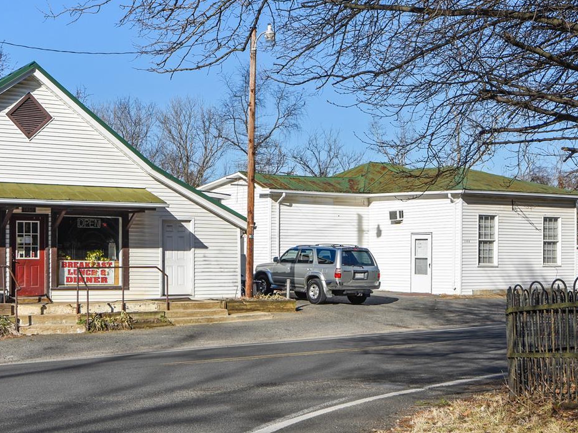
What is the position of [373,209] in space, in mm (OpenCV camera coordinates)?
(3327, -304, 37744)

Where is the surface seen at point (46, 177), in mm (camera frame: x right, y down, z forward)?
(-6701, -1072, 24862)

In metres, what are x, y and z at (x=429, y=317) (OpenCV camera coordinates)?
(3.82, 2.77, 26.28)

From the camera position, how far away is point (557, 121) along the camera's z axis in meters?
9.20

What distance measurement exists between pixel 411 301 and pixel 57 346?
15399mm

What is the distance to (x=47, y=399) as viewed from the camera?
10.7 m

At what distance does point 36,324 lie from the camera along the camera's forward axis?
21.7 m

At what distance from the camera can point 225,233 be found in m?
28.4

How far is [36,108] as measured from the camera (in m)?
24.8

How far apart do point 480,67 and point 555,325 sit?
2.54m

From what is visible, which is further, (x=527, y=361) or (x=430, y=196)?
(x=430, y=196)

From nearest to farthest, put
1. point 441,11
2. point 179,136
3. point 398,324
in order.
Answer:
point 441,11
point 398,324
point 179,136

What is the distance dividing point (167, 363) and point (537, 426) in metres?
8.13

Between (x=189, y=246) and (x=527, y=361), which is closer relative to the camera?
(x=527, y=361)

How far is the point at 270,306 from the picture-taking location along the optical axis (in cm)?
2648

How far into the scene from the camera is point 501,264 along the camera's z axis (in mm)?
35869

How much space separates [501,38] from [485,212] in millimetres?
26777

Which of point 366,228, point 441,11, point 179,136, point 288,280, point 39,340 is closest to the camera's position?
point 441,11

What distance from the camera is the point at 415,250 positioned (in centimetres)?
3646

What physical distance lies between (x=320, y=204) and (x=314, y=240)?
142 cm

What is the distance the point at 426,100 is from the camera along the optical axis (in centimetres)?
969

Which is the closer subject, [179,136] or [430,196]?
[430,196]

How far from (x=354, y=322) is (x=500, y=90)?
16.2 m
